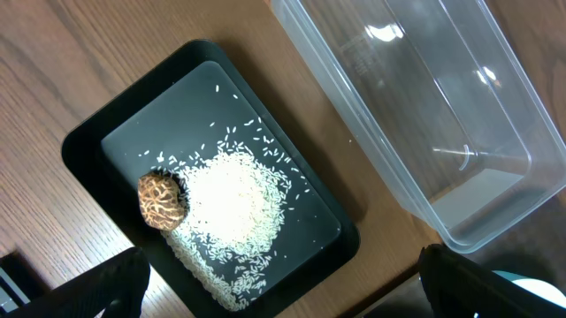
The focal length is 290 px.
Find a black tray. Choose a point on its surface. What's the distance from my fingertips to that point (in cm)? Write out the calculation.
Where the fingertips would meet: at (282, 261), depth ~ 9.5 cm
Black tray: at (156, 120), depth ~ 31.3 cm
Ahead = object depth - fingertip depth = 31.3 - 9.5 = 21.8 cm
Right of the fingertips ~ -14.0 cm
Down from the fingertips ~ -7.6 cm
Total distance = sqrt(ahead**2 + right**2 + down**2) = sqrt(21.8**2 + (-14.0)**2 + (-7.6)**2) = 27.0 cm
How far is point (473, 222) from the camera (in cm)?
26.3
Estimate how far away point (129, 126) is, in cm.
31.2
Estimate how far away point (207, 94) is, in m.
0.31
